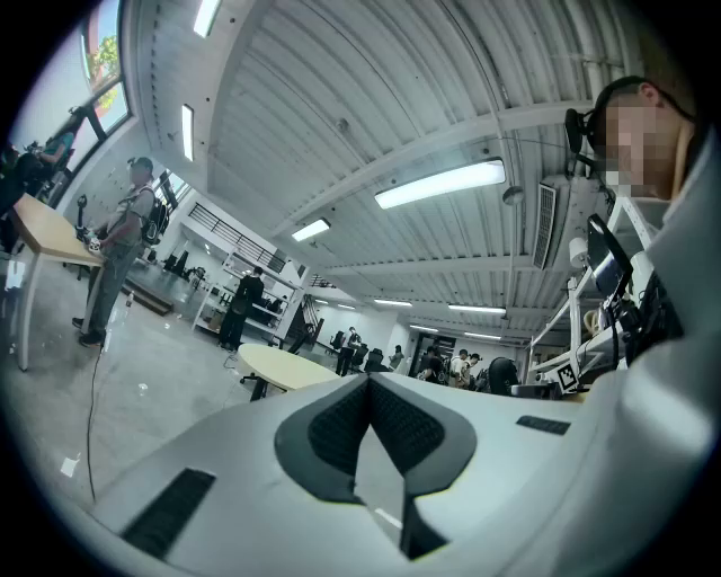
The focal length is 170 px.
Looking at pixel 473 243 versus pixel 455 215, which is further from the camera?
pixel 473 243

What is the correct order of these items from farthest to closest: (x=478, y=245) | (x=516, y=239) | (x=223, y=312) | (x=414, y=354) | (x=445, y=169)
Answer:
(x=414, y=354), (x=223, y=312), (x=478, y=245), (x=516, y=239), (x=445, y=169)

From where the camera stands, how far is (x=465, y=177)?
1087 millimetres

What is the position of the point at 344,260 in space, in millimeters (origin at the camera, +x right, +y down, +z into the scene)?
(-510, -667, 4309)

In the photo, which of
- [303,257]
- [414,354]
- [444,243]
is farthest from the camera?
[414,354]

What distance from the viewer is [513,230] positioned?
146.2 cm

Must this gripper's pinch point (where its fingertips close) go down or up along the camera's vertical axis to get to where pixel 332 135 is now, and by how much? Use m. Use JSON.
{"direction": "up", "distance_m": 1.658}

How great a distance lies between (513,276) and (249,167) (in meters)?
4.628

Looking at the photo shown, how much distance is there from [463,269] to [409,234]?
1.071 metres

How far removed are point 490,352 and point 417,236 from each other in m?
4.822

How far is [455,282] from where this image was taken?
336.5cm

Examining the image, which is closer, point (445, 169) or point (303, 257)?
point (445, 169)

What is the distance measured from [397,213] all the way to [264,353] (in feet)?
7.573

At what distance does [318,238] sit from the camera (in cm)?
366.2

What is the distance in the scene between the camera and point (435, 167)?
145.2 centimetres

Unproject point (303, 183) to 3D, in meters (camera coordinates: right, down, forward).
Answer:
(-0.895, -1.539, 2.217)

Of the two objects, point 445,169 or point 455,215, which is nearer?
point 445,169

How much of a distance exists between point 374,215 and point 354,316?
3.654 meters

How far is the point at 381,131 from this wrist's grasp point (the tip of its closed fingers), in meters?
1.937

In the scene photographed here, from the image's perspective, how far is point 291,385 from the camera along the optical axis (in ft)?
3.060

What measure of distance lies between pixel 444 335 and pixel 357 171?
539.2cm

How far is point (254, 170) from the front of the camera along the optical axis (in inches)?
85.06

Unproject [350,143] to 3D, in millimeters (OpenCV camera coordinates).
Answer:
(-139, -1519, 1487)

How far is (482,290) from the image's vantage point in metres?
3.232

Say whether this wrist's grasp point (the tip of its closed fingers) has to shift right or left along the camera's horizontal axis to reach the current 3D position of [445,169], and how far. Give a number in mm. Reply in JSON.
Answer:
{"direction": "right", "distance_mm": 644}

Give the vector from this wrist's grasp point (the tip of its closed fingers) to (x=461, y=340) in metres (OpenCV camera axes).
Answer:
(3.241, 1.759, 4.991)

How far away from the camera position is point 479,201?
1.584 m
